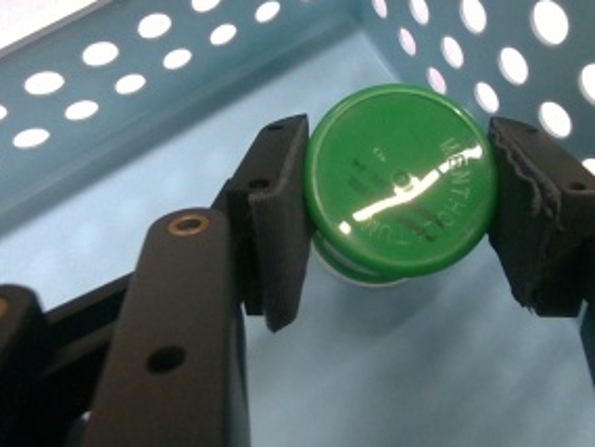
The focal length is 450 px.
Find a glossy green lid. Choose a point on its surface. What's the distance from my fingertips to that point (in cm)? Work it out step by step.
Where the fingertips would meet: pixel (387, 176), depth ≈ 10.8 cm
Glossy green lid: pixel (399, 182), depth ≈ 9.6 cm
Ahead = object depth - fingertip depth = 9.6 - 10.8 = -1.2 cm
Right of the fingertips ≈ 0.2 cm
Down from the fingertips ≈ 0.2 cm
Total distance = √(ahead² + right² + down²) = √((-1.2)² + 0.2² + 0.2²) = 1.2 cm
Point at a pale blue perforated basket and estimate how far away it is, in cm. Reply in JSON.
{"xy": [593, 40], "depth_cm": 7.9}
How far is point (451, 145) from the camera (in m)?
0.098
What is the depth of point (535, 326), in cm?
13.9
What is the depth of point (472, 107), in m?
0.123
